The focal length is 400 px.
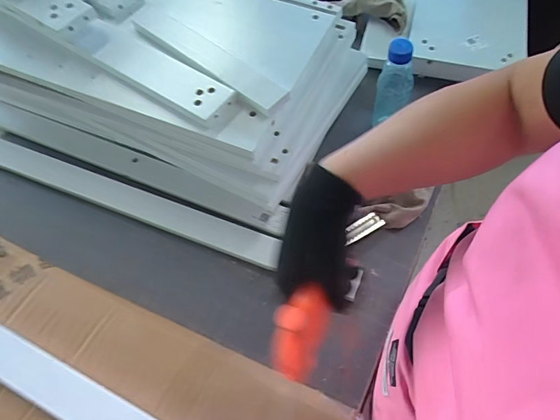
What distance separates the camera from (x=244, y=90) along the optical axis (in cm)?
61.1

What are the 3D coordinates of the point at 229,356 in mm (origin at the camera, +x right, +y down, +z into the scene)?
(-68, 207, 564)

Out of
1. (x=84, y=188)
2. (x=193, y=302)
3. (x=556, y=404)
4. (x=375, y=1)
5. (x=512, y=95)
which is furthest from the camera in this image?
(x=375, y=1)

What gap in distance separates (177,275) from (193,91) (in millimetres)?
291

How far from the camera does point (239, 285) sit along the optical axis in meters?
0.65

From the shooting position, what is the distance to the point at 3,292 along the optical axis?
0.62 m

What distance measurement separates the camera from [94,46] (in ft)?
2.26

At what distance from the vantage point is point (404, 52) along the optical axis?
60.2 cm

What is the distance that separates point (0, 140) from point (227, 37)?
492 mm

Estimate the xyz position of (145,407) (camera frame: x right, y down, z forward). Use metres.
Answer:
(-0.162, 0.245, 0.510)

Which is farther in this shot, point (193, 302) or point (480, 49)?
point (480, 49)

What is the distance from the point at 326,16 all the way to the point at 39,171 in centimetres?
58.7

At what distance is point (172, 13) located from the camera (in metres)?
0.71

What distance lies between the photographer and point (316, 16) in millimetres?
700

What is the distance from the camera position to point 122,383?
531 millimetres

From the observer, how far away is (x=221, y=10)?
737 millimetres

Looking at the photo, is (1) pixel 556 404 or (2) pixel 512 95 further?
(2) pixel 512 95

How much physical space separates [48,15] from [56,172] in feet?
0.85

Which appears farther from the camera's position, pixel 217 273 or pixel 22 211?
pixel 22 211

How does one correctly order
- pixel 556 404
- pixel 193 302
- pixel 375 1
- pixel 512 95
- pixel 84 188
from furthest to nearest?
pixel 375 1 > pixel 84 188 > pixel 193 302 > pixel 512 95 > pixel 556 404

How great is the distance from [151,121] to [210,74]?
0.12 metres

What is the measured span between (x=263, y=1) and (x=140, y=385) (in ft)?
2.13

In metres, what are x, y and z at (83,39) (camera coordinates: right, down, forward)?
(-0.302, -0.267, 0.680)
